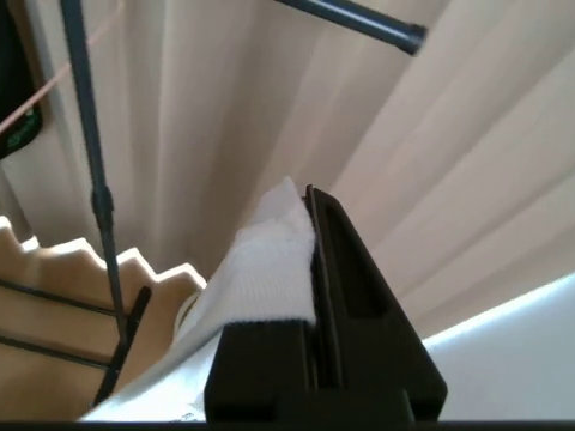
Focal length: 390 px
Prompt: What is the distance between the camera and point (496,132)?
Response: Approx. 68.2 cm.

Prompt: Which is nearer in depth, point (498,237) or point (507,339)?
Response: Point (498,237).

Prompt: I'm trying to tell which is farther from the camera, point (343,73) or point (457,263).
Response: Point (457,263).

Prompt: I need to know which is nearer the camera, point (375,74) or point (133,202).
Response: Point (375,74).

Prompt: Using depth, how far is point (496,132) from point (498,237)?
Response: Approx. 32.9 cm.

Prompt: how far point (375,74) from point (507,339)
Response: Approx. 85.9 cm.

